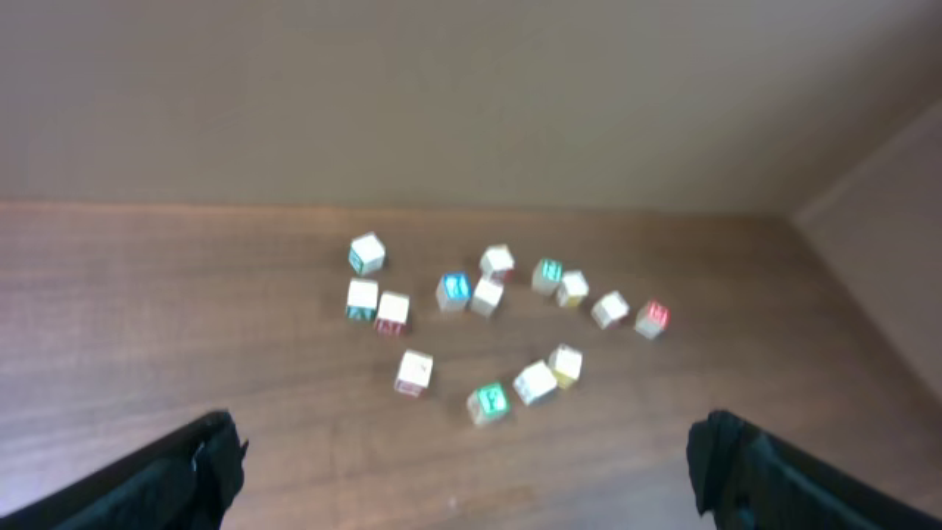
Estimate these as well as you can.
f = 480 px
I need to move sideways to line up with the small pale cube at x=364, y=287, and the move is 116 millimetres left.
Counting only the direction the gripper points, the small pale cube at x=364, y=287 is ahead of the jaw tips by 383 millimetres.
